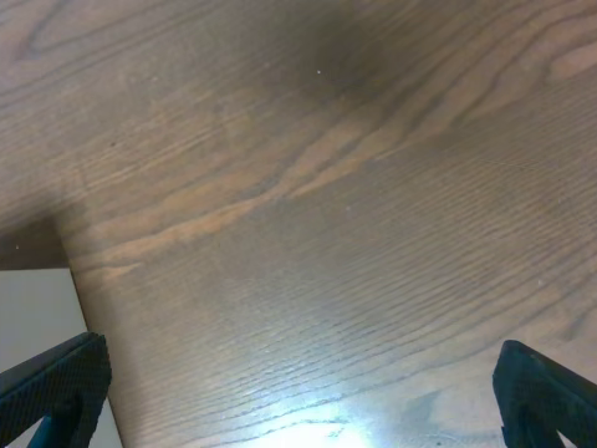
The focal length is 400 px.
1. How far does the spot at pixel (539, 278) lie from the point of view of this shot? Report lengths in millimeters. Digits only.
301
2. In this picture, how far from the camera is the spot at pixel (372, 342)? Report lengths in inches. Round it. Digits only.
12
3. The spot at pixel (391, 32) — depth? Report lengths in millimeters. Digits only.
336
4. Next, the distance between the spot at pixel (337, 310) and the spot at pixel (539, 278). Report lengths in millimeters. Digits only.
153
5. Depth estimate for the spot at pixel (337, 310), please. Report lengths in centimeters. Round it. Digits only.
32
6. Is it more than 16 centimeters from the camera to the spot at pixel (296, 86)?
Yep
